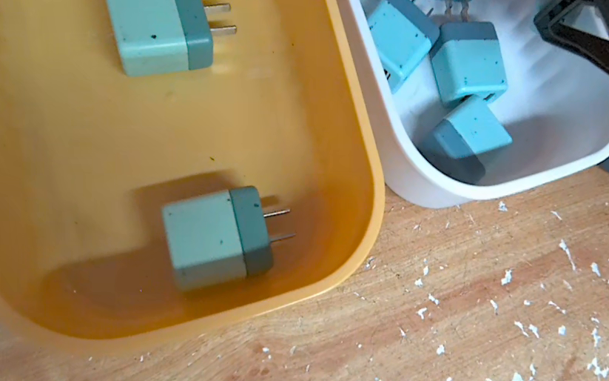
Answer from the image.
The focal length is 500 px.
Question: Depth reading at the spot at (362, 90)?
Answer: Maybe 25.8 cm.

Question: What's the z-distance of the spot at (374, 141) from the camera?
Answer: Close to 23.6 cm.

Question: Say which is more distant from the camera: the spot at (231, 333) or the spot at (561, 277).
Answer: I'd go with the spot at (561, 277).

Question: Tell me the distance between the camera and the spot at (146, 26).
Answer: The camera is 27.2 cm from the spot at (146, 26).

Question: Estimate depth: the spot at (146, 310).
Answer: Close to 25.6 cm.

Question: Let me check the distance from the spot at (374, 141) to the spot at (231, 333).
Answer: About 11.9 cm apart.

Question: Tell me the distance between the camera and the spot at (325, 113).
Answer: Roughly 27.4 cm from the viewpoint.

